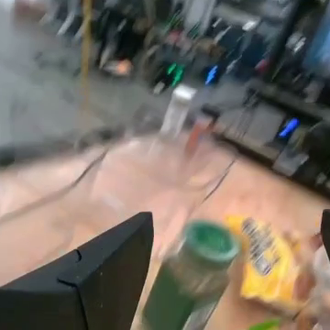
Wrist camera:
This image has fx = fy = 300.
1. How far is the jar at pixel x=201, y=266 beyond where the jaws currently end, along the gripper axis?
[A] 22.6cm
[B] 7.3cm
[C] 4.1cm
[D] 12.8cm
B
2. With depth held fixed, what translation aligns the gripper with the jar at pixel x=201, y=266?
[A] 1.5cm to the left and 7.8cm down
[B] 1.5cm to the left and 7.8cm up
A
